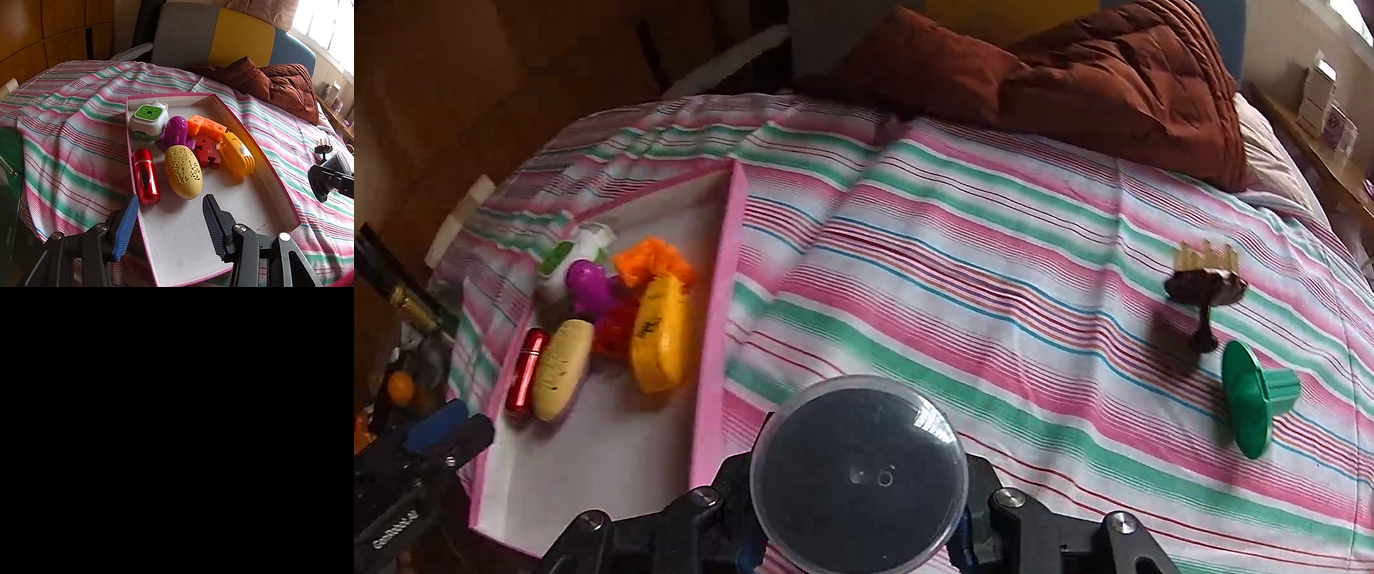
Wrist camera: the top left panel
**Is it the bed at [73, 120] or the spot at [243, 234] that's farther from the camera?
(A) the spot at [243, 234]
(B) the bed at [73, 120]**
(B)

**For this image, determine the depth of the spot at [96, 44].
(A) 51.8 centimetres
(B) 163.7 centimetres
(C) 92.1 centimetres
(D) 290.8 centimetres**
(C)

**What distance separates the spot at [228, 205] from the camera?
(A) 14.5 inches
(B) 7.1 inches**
(B)

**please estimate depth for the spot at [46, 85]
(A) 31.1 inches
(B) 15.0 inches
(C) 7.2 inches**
(B)

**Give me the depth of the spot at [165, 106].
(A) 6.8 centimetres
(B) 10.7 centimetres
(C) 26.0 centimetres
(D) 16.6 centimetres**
(C)

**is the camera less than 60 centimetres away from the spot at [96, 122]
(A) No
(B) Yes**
(B)

